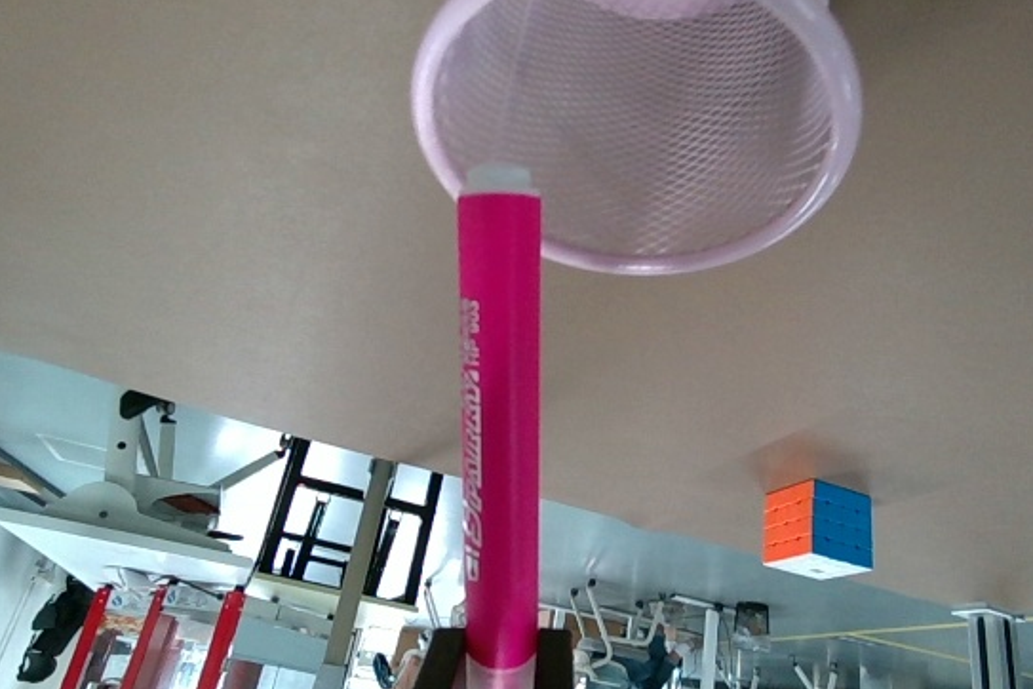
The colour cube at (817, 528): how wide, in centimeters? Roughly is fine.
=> 8 centimeters
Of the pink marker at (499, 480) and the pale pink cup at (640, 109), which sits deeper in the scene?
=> the pale pink cup
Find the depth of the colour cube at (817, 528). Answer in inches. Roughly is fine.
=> 22 inches
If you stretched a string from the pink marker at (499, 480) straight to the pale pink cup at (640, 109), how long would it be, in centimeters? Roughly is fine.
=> 12 centimeters
